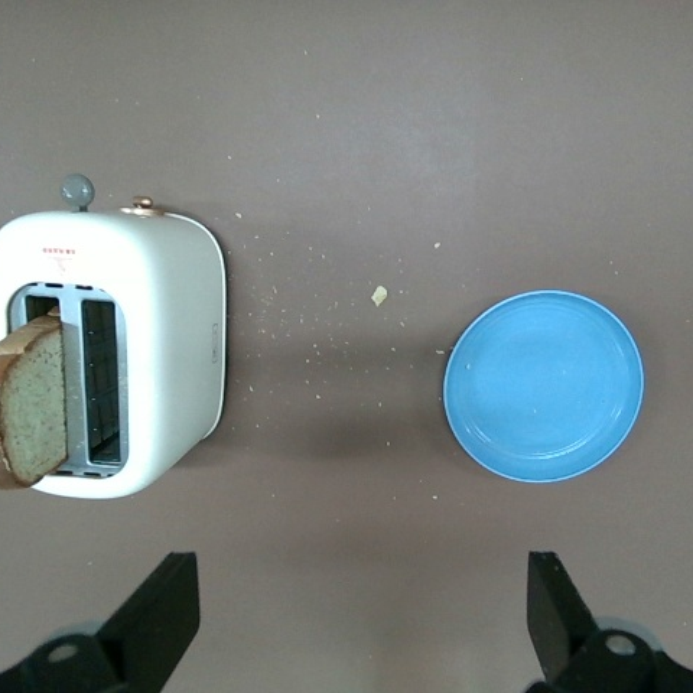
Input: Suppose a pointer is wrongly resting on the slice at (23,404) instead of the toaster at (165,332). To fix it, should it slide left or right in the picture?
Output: Right
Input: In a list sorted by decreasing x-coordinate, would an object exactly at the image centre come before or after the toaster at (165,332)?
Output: Before
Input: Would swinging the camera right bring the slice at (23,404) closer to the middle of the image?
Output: No
